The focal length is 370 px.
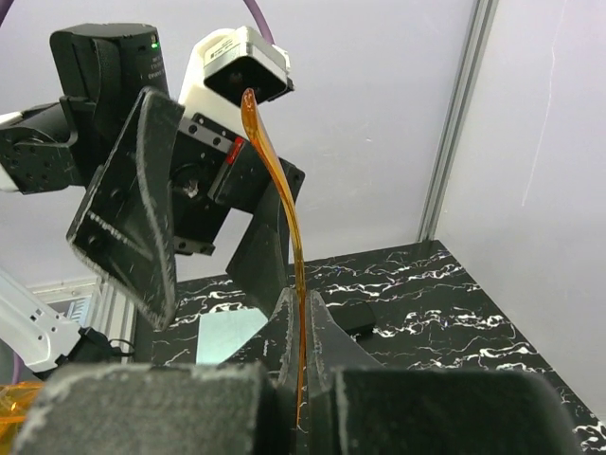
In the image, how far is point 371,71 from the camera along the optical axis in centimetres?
71.8

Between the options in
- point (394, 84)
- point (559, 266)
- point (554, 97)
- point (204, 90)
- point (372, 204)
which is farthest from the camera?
point (372, 204)

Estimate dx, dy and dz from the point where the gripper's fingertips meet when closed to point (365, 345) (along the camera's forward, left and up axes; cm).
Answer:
(-7.0, -1.4, -0.5)

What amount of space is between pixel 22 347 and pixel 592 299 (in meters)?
0.831

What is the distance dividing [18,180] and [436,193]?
0.843 metres

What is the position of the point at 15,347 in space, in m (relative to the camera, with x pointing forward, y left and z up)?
(0.473, 0.376, -0.149)

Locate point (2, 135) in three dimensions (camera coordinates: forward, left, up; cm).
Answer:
(27.1, 22.5, 7.1)

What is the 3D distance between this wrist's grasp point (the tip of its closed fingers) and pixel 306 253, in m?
0.809

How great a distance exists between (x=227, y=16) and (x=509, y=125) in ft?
1.760

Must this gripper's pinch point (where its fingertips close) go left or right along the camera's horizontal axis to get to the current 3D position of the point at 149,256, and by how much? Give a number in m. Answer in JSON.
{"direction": "left", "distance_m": 0.078}

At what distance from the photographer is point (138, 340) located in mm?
700

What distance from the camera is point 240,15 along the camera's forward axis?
60.7cm

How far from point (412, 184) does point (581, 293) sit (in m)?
0.426

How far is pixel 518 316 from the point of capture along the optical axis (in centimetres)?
74.6

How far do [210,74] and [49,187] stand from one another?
170mm

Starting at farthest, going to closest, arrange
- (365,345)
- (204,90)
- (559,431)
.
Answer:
(204,90) > (365,345) > (559,431)

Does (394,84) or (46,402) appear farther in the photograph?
(394,84)

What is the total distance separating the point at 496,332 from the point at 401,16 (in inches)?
24.72

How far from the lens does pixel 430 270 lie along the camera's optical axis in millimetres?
866

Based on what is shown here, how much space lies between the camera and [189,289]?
815 millimetres

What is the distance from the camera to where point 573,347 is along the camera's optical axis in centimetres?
63.0

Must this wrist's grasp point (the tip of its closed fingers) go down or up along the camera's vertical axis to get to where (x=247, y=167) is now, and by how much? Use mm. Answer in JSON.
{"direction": "up", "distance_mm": 66}

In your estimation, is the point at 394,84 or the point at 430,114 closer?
the point at 394,84

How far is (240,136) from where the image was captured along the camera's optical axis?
262mm

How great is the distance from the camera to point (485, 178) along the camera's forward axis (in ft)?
2.535

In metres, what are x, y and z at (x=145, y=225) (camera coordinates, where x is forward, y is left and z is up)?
(0.193, 0.084, 0.003)

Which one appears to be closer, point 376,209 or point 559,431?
point 559,431
